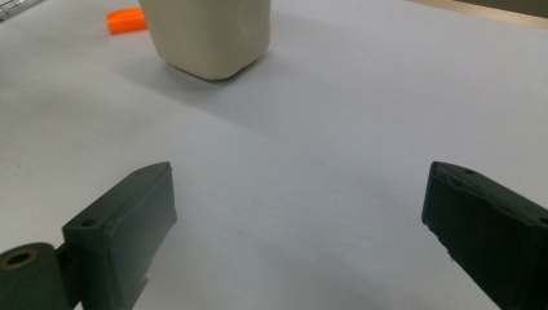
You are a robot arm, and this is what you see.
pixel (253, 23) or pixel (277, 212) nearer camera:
pixel (277, 212)
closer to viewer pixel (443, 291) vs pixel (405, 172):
pixel (443, 291)
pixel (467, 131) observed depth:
7.6 in
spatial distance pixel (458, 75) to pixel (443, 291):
7.5 in
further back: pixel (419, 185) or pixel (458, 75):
pixel (458, 75)
